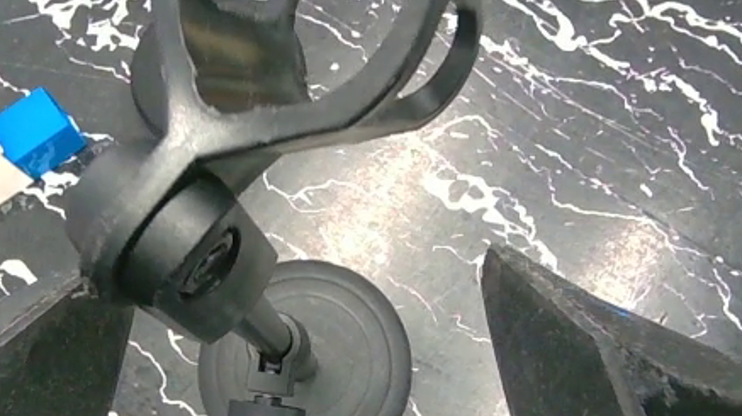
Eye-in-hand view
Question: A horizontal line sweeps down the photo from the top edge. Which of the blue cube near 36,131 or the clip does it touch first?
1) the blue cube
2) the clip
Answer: 1) the blue cube

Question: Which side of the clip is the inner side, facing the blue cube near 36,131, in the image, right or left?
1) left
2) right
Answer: 1) left

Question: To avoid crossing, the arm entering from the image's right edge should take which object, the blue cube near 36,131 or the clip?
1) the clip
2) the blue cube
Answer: 1) the clip

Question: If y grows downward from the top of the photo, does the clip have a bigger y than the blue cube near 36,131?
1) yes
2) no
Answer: 1) yes

